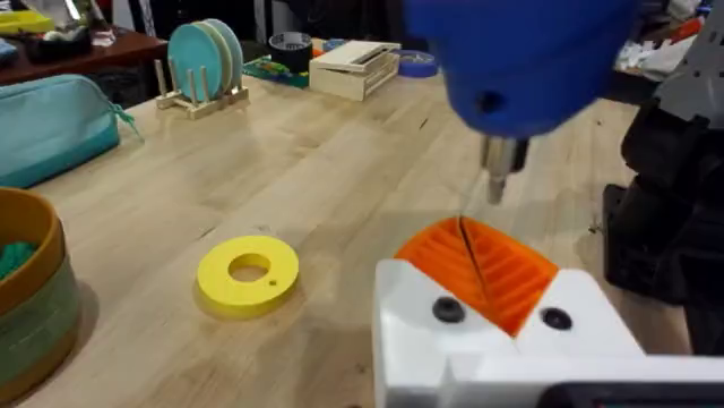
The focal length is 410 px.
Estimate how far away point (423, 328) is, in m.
0.11
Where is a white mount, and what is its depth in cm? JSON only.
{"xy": [588, 334], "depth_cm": 11.1}
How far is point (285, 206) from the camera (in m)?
0.47
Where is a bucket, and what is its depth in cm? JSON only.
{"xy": [28, 297], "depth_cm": 24.8}
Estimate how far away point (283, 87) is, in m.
0.78
